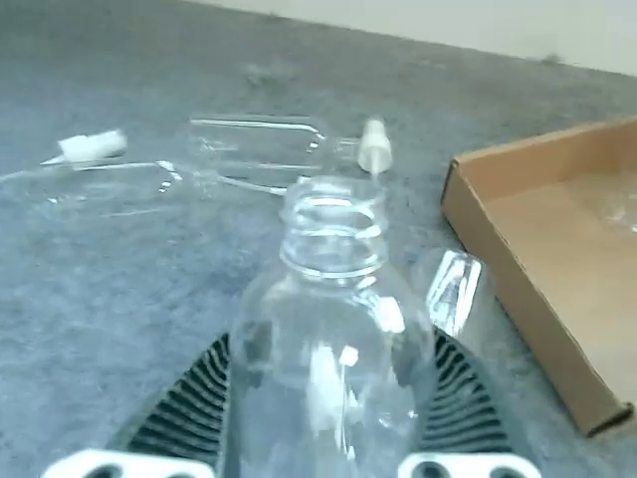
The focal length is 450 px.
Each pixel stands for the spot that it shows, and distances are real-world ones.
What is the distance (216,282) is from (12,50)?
1.229ft

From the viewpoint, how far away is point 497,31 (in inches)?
15.92

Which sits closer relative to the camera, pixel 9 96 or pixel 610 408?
pixel 610 408

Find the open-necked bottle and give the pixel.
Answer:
[328, 330]

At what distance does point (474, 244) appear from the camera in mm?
258

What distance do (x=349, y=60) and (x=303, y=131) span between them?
0.367ft

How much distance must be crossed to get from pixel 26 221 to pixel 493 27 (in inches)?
15.88

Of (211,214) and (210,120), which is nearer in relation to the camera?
(211,214)

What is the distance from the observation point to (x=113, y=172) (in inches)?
12.74

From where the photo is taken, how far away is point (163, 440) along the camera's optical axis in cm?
8.3

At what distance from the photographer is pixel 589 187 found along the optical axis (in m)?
0.301

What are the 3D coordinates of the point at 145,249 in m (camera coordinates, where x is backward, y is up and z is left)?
(-0.278, -0.006, 0.114)

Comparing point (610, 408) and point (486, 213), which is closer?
point (610, 408)

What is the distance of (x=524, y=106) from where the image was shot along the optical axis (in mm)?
365

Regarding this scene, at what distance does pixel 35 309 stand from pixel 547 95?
39.9 centimetres

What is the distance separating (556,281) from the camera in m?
0.256

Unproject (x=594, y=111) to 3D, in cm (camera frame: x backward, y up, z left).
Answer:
(-35.8, 10.2, -21.1)

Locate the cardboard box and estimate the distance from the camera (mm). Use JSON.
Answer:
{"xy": [498, 250], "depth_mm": 233}

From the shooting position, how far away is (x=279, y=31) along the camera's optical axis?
1.482 ft
